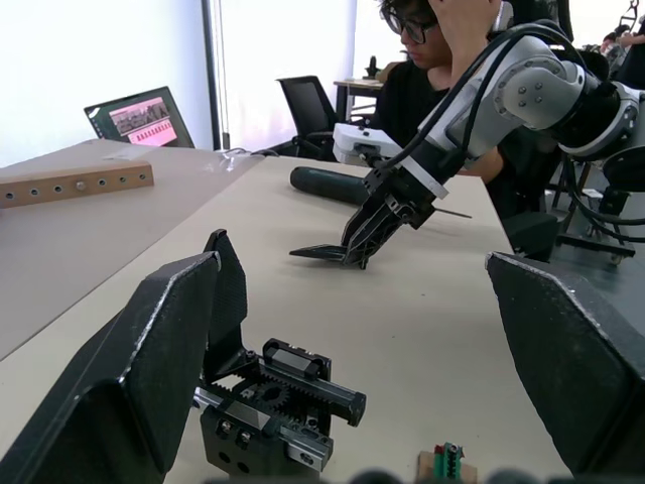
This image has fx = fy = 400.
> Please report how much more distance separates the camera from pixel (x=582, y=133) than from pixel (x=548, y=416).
Looks like 24.4 cm.
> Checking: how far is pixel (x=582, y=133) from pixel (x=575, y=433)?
My estimate is 32.2 cm.
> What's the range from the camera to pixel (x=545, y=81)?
Around 30.0 cm.
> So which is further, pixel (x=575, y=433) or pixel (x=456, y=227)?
Pixel (x=456, y=227), it's more distant.
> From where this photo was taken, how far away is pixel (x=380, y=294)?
Pixel (x=380, y=294) sits about 36.3 cm away.
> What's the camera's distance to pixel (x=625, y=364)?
It's 6.0 cm away.
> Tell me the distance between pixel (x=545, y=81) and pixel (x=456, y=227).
The distance is about 22.8 cm.
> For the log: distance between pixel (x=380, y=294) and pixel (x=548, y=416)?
28.7 cm
